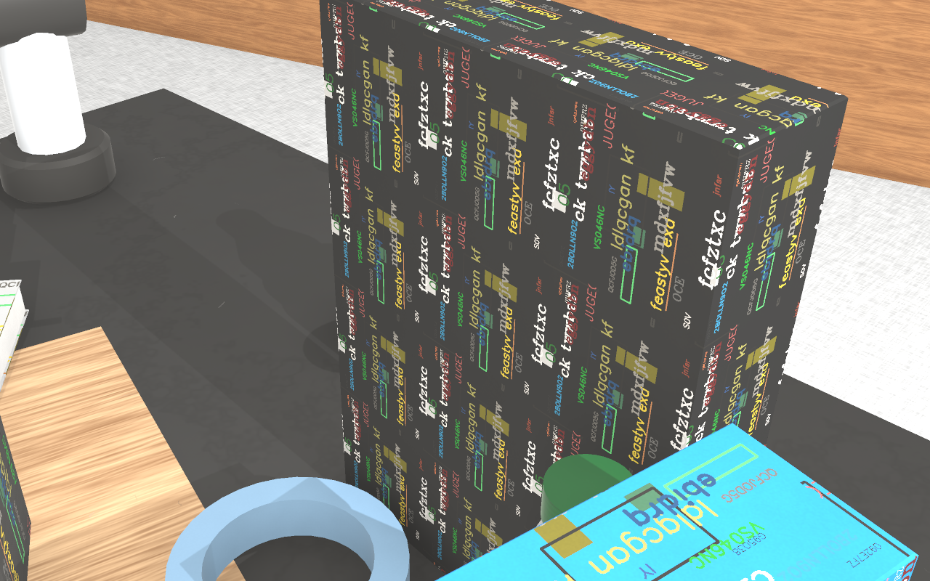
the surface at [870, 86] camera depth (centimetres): 234
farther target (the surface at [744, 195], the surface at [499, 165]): surface at [499, 165]
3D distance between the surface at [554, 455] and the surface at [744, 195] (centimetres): 14
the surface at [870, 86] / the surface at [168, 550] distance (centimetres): 222
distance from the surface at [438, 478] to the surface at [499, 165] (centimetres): 17
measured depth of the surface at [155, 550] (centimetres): 49
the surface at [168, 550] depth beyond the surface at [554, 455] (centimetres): 11
